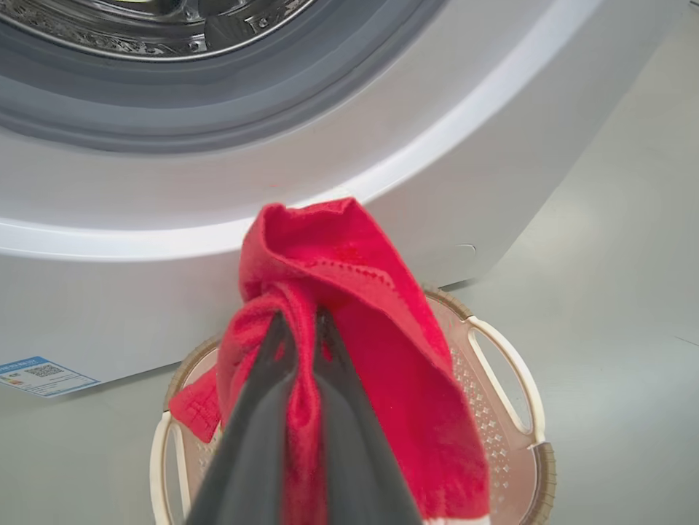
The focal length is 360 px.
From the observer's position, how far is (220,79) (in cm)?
20.3

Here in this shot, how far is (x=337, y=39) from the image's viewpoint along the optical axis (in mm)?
207

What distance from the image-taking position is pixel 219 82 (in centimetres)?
20.4

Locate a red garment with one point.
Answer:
[354,291]

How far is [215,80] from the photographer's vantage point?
0.203 m

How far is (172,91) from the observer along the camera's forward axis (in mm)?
198

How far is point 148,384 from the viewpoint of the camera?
34.8 centimetres
